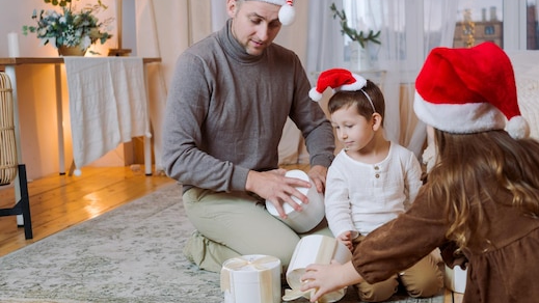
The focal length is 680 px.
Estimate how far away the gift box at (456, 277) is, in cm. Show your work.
Endpoints: (456, 265), (456, 293)
Actual span ≈ 7.8 cm
Span in pixels = 293 − 265 = 28 px
Depth = focal length × actual span ÷ span in pixels = 680 × 7.8 ÷ 28 = 189.4 cm
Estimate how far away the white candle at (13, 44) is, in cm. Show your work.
Endpoints: (12, 32), (14, 57)
Actual span ≈ 12.8 cm
Span in pixels = √((14 − 12)² + (57 − 32)²) = 25 px
Depth = focal length × actual span ÷ span in pixels = 680 × 12.8 ÷ 25 = 348.2 cm
